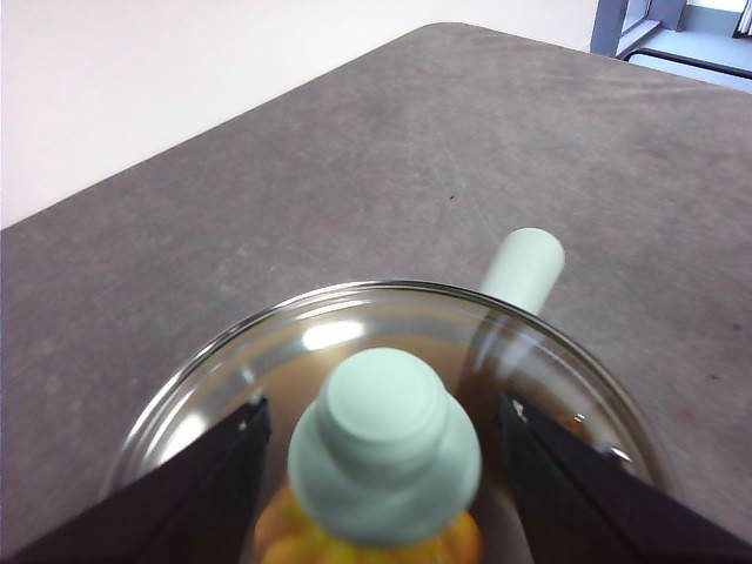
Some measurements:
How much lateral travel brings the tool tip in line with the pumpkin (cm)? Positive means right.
-2.9

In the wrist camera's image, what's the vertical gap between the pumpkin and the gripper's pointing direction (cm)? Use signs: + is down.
+5.5

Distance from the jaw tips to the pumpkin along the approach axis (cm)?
1.7

